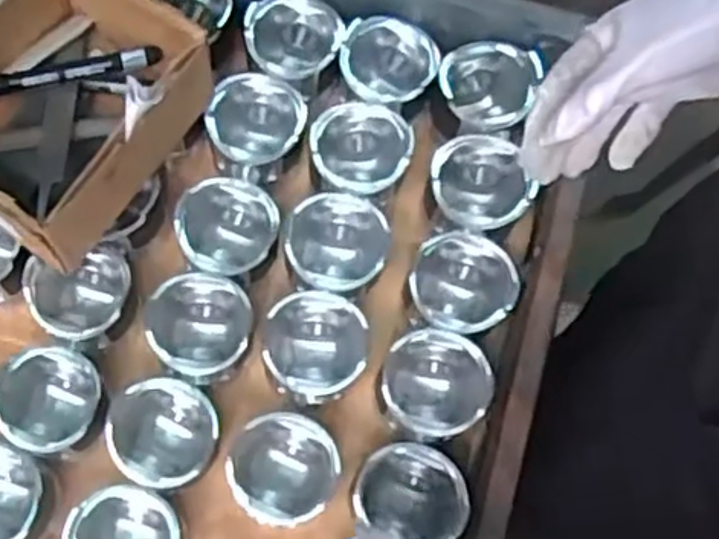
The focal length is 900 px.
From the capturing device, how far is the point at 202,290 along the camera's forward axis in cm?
70.7

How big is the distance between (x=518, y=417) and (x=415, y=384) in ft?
0.36

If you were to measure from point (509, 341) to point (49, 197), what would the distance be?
369mm

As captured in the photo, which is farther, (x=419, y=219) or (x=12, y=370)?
(x=419, y=219)

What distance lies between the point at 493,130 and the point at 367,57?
13.4 cm

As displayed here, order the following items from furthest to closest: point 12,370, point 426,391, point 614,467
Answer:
point 426,391
point 12,370
point 614,467

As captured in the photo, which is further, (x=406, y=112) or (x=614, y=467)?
(x=406, y=112)

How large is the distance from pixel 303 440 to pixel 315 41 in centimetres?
35.5

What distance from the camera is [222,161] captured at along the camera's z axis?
0.76 meters

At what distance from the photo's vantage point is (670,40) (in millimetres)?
438

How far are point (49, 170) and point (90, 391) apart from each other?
0.18 metres

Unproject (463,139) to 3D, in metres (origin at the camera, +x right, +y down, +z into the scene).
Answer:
(0.082, -0.104, 0.748)

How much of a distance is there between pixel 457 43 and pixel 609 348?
1.095 ft

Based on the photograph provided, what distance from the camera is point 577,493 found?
0.58 metres

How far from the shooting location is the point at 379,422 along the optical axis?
2.447 feet

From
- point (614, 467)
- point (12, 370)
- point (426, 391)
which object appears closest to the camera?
point (614, 467)

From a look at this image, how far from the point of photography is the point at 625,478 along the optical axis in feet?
1.82

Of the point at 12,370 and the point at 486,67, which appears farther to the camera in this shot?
the point at 486,67

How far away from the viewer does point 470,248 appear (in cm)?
73.2

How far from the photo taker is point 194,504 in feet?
2.33

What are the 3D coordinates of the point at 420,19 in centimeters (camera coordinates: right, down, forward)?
(5.1, -21.7, 80.3)

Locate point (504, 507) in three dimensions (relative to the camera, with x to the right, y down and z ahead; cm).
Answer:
(10.2, 17.0, 64.6)

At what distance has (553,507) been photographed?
0.60 meters
